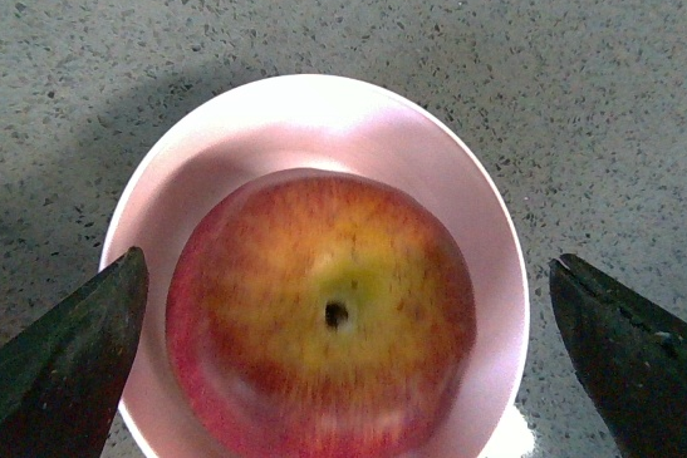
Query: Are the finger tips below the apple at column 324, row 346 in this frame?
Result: No.
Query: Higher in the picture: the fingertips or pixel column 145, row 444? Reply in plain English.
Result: In the picture, the fingertips appear higher than pixel column 145, row 444.
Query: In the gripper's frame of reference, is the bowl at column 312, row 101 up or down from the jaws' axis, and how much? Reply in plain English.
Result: Nudge it 1.4 centimetres up.
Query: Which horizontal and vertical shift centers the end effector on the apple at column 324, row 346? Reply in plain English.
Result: Move the gripper 0.4 centimetres left and 0.9 centimetres down.
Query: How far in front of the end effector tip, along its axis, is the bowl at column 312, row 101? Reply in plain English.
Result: About 5.5 centimetres along the axis.
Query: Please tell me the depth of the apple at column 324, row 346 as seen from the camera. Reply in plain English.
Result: That's 9.6 centimetres.
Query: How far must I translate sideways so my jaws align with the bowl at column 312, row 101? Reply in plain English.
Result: Roughly 0.5 centimetres left for the bowl at column 312, row 101.
